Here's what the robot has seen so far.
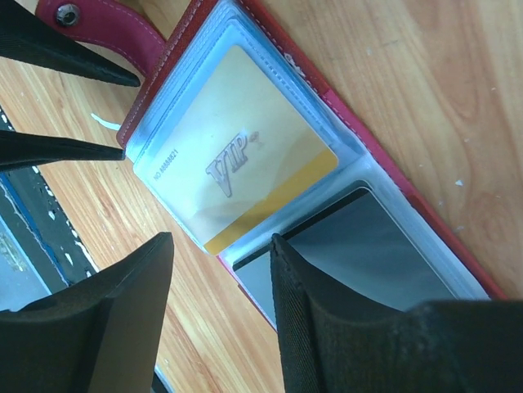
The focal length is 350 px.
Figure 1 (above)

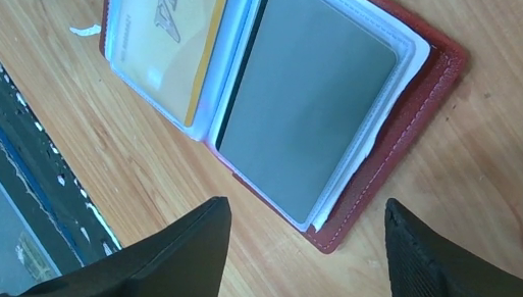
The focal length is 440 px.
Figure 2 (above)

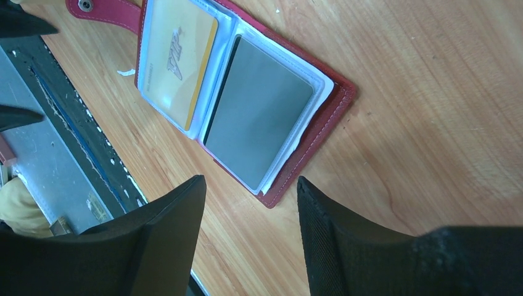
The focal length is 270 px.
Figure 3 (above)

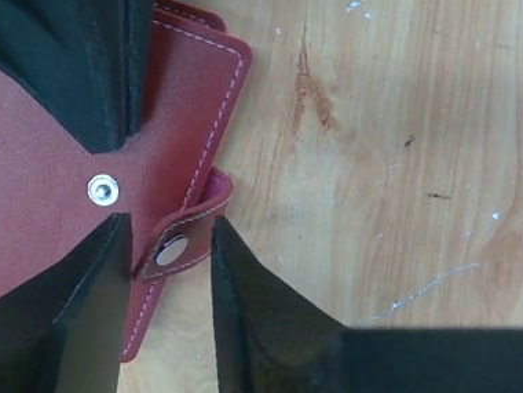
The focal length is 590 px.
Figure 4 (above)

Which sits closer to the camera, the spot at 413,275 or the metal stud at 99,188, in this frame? the metal stud at 99,188
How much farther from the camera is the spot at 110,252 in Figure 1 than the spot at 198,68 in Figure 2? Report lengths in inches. 2.5 inches
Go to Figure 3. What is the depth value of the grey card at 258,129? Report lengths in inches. 6.4 inches
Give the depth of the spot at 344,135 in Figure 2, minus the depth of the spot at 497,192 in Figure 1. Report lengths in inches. 1.6 inches
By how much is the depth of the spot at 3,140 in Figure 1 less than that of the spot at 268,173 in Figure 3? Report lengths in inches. 2.3 inches
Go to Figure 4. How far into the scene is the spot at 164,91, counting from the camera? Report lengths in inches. 5.9 inches
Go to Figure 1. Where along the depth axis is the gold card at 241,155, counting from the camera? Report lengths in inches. 5.4 inches
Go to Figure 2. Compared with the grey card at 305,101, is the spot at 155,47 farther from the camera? yes
